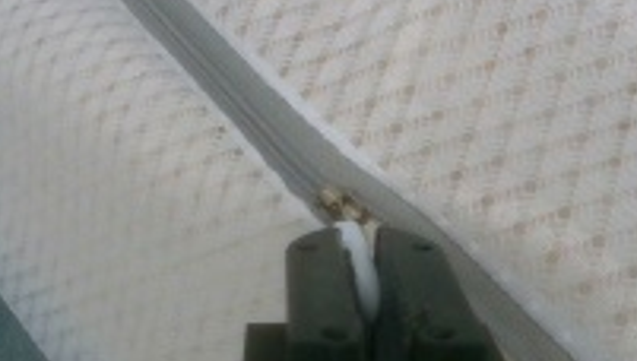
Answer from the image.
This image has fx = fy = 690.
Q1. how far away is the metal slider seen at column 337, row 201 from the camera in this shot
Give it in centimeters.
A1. About 16.6cm

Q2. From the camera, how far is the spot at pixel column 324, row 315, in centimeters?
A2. About 8.3cm

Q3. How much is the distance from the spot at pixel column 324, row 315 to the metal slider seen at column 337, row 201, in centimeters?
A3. About 8.4cm

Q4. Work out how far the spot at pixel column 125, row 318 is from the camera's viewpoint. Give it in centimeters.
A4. About 17.2cm

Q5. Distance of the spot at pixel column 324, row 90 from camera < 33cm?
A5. Yes

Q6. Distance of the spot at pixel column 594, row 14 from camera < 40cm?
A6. Yes

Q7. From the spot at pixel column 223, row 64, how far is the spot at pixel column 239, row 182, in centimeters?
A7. About 3.5cm

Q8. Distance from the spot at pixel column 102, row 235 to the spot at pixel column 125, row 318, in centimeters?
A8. About 2.3cm

